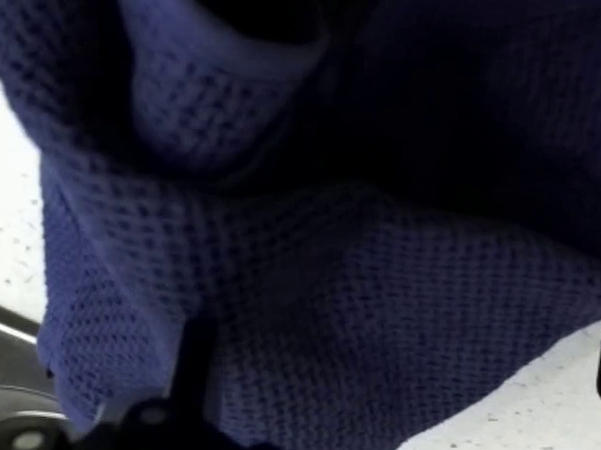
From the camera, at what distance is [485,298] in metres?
0.182

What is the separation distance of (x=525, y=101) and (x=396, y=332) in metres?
0.075

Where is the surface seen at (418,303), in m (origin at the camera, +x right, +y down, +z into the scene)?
(0.030, 0.020, 0.179)

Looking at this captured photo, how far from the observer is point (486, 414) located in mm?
283

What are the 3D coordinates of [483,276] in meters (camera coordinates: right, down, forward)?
(0.045, 0.013, 0.178)

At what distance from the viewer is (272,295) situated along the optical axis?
0.156 m

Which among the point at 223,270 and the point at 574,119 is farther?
the point at 574,119

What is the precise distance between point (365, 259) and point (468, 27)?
0.069m

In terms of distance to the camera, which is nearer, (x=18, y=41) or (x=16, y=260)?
(x=18, y=41)

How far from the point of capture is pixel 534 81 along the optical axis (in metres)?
0.197

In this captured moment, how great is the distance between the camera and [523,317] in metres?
0.188

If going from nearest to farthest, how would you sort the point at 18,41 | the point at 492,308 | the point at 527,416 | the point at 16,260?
the point at 18,41
the point at 492,308
the point at 16,260
the point at 527,416

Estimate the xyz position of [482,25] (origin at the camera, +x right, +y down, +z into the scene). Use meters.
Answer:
(0.047, -0.052, 0.189)

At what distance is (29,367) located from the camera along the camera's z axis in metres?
0.287

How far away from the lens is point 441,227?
0.169 meters

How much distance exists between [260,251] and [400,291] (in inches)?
1.84

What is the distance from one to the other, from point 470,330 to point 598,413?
0.407ft

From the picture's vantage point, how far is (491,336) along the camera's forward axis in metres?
0.190

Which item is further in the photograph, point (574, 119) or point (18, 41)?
point (574, 119)

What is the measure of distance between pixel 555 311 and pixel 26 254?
0.181 meters

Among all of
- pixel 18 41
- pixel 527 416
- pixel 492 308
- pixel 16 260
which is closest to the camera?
pixel 18 41

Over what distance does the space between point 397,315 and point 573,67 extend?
0.270 feet

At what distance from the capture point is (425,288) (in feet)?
0.583
